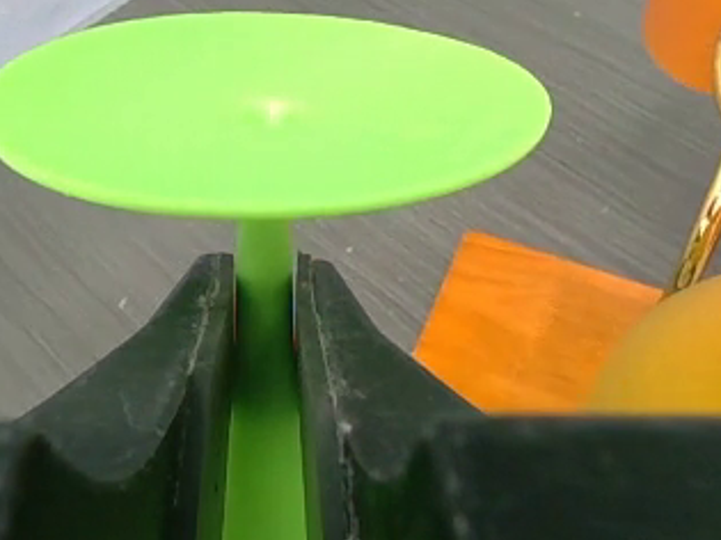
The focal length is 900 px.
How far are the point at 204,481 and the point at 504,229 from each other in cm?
46.7

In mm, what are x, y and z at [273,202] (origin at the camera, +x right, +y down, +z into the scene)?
(-10, -8, 104)

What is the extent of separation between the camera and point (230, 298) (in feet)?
0.418

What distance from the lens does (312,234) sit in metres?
0.551

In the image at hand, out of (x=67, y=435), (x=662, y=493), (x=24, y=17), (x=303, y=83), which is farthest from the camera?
(x=24, y=17)

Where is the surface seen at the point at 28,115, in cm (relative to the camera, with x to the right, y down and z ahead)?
(-4.3, -2.0, 11.1)

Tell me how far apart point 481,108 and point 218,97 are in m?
0.036

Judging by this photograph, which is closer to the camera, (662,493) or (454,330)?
(662,493)

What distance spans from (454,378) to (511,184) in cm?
14.9

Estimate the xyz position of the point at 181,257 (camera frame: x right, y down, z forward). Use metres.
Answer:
(-0.109, -0.008, 0.546)

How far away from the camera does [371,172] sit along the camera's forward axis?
11.0cm

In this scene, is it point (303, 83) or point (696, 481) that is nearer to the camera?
point (696, 481)

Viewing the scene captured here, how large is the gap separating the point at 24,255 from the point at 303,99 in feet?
1.548

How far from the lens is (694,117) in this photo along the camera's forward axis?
1.943 ft

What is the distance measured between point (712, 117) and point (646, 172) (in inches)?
2.60

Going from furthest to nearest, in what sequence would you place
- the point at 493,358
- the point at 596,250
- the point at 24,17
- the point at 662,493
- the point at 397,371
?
the point at 24,17
the point at 596,250
the point at 493,358
the point at 397,371
the point at 662,493

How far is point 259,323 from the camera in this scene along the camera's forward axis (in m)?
0.126

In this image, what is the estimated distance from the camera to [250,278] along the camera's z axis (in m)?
0.125

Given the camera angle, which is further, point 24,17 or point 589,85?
point 24,17

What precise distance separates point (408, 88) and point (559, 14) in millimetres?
564

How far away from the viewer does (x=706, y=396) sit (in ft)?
0.685

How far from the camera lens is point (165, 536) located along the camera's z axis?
70 mm

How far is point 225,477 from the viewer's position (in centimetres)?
12.7
